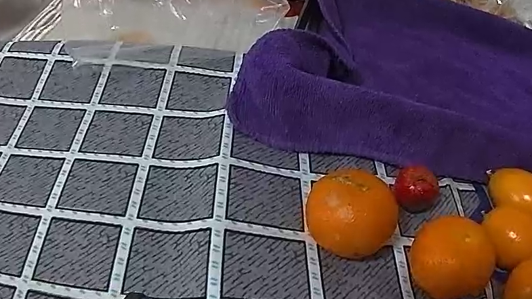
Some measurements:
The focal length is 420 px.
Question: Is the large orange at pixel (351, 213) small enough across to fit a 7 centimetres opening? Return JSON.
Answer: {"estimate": true}

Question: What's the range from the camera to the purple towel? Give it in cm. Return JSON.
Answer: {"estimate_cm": 29.2}

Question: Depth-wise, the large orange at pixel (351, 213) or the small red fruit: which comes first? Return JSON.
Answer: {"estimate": "large orange"}

